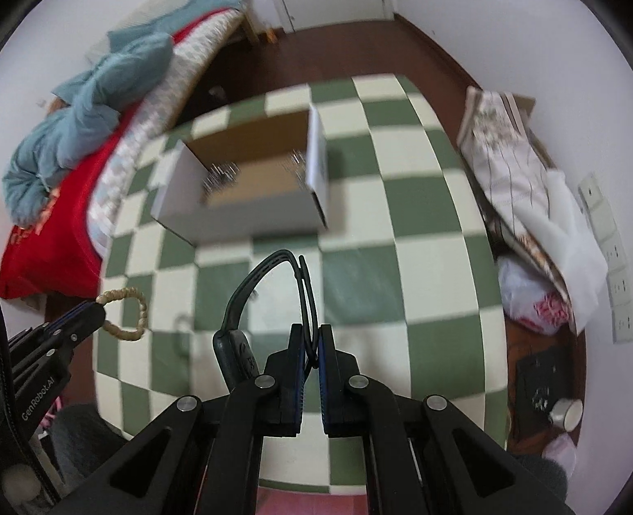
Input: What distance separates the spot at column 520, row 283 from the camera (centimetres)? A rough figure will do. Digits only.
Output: 48
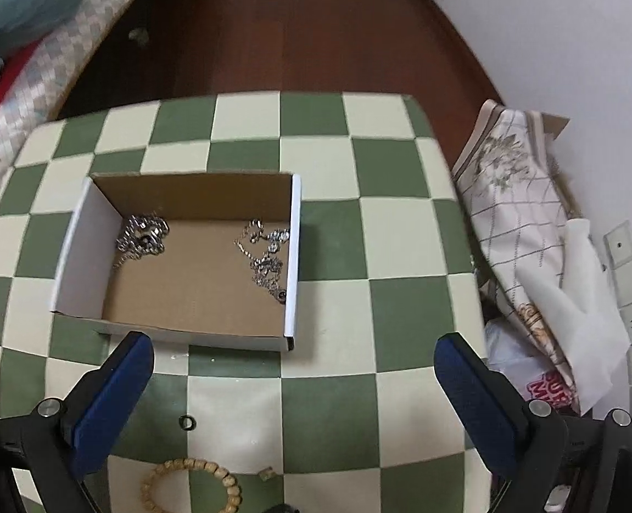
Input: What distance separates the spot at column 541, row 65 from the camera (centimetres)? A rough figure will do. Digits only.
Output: 71
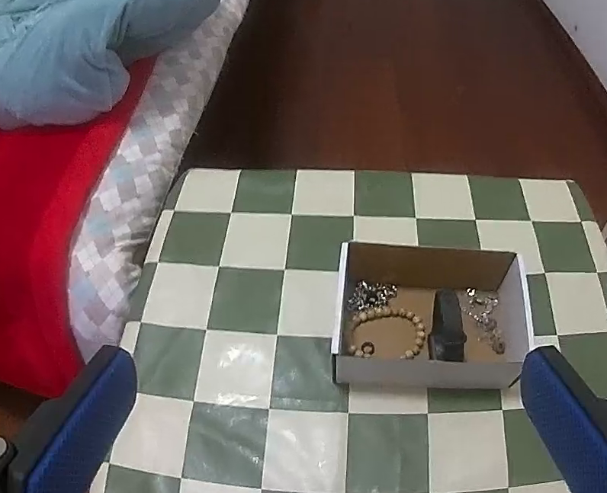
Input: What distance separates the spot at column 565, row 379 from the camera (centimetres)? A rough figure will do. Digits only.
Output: 9
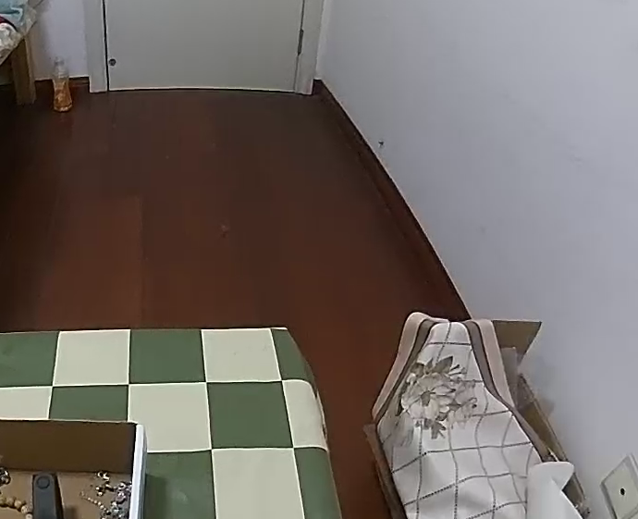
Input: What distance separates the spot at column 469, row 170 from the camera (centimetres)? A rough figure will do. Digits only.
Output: 135
